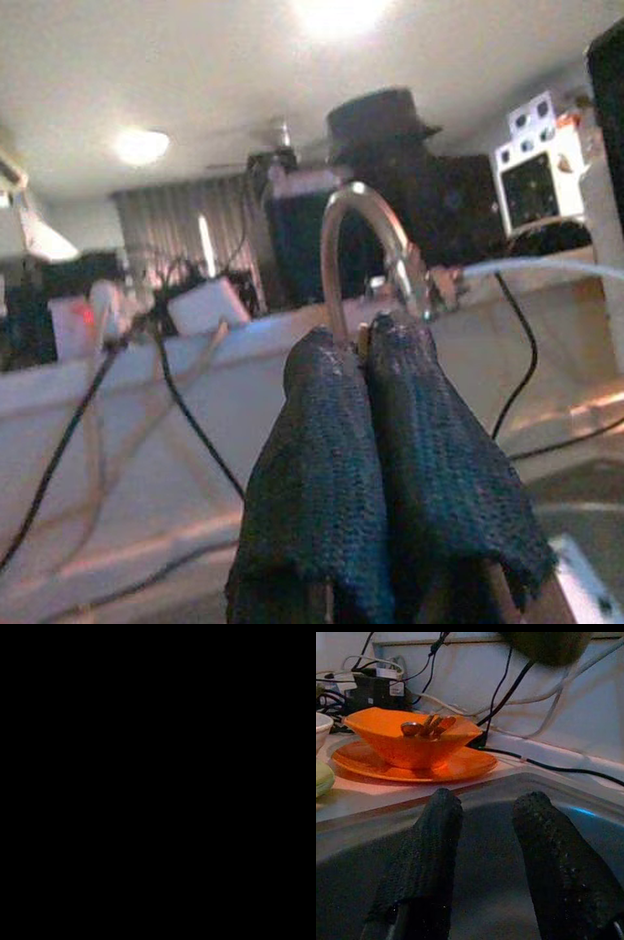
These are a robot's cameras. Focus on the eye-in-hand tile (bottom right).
Query: How far apart, point to point, are pixel (552,871) and the orange bowl at (411,741) (cm)? Tell me briefly.
Result: Around 24.4 cm.
Query: How far is the orange bowl at (411,741) from me, looking through this camera (cm)? Answer in a sentence.
Result: The orange bowl at (411,741) sits about 28.4 cm away.
Query: what depth is pixel (600,782) at
In cm, please. Tell me briefly.
Result: Roughly 36.8 cm from the viewpoint.
Query: Compared with pixel (336,788), is pixel (536,901) closer to the camera? True or false?
Result: True.
Query: how about pixel (552,871), is it farther than 3 cm from the camera
True or false?
Result: True.
